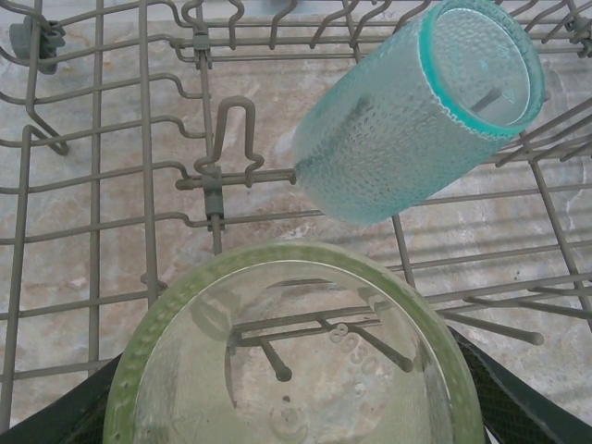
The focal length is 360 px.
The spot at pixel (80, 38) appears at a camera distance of 27.6 cm.
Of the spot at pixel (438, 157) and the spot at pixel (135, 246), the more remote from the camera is the spot at pixel (135, 246).
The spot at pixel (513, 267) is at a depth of 26.0 cm.
